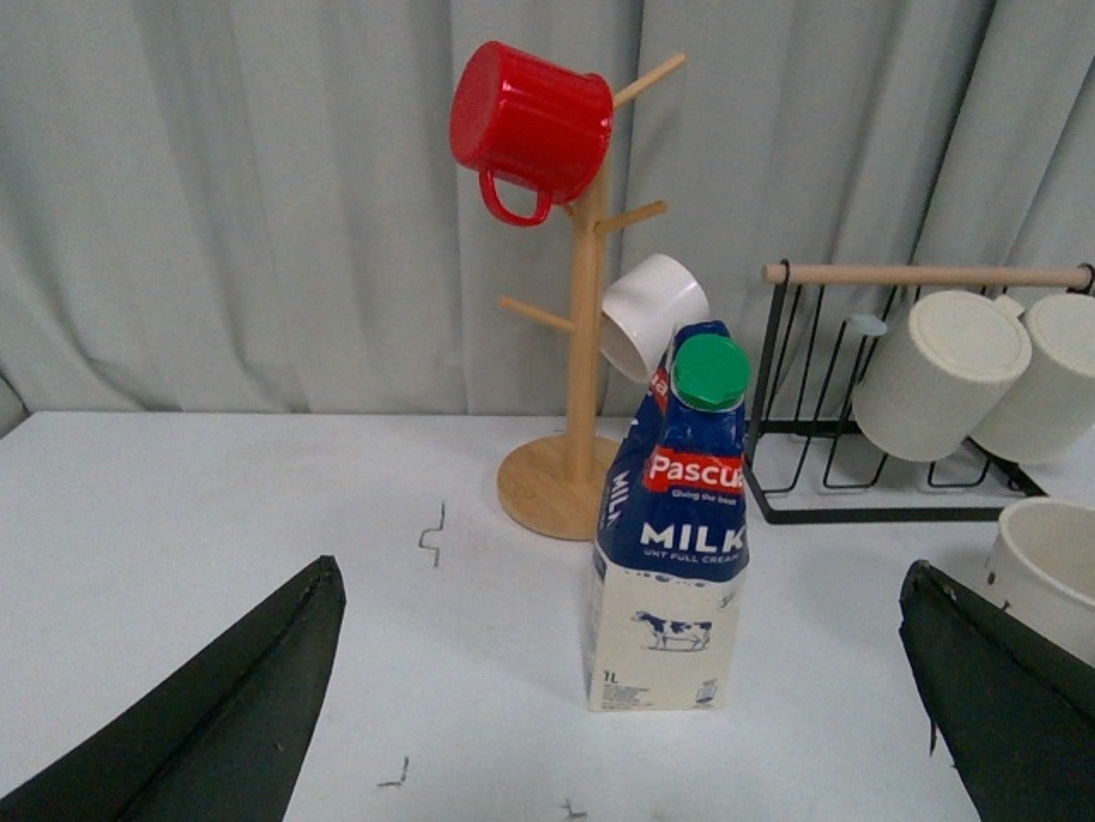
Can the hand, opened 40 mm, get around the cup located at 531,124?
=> nope
